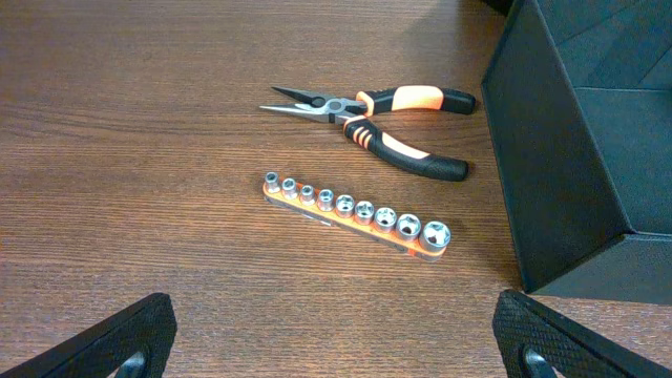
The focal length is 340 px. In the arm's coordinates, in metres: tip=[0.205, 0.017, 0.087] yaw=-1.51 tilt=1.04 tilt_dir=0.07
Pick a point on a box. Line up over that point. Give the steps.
Box: pixel (607, 193)
Going straight down, the gripper lands at: (338, 358)
Offset right in the image ≈ 0.106 m
Offset up in the image ≈ 0.048 m
Image right, in the arm's axes = (cos(yaw), sin(yaw)) = (cos(-1.51), sin(-1.51)) = (0.061, -0.998)
Image up, in the arm's axes = (-sin(yaw), cos(yaw)) = (0.998, 0.061)
Move = offset right × image right + offset up × image up = 0.106 × (0.061, -0.998) + 0.048 × (0.998, 0.061) = (0.054, -0.103) m
New position = tip + move = (0.205, 0.017) + (0.054, -0.103) = (0.259, -0.086) m
Distance to move = √(0.054² + (-0.103)²) = 0.116 m
Already lined up (within 0.02 m)? 0.116 ≥ 0.02, so no
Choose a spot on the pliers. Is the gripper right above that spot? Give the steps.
Pliers: pixel (326, 108)
Going straight down, the gripper lands at: (338, 358)
Offset right in the image ≈ -0.010 m
Offset up in the image ≈ 0.172 m
Image right, in the arm's axes = (cos(yaw), sin(yaw)) = (cos(-1.51), sin(-1.51)) = (0.061, -0.998)
Image up, in the arm's axes = (-sin(yaw), cos(yaw)) = (0.998, 0.061)
Move = offset right × image right + offset up × image up = -0.010 × (0.061, -0.998) + 0.172 × (0.998, 0.061) = (0.171, 0.020) m
New position = tip + move = (0.205, 0.017) + (0.171, 0.020) = (0.376, 0.037) m
Distance to move = √(0.171² + 0.020²) = 0.172 m
Lined up (within 0.02 m)? 0.172 ≥ 0.02, so no
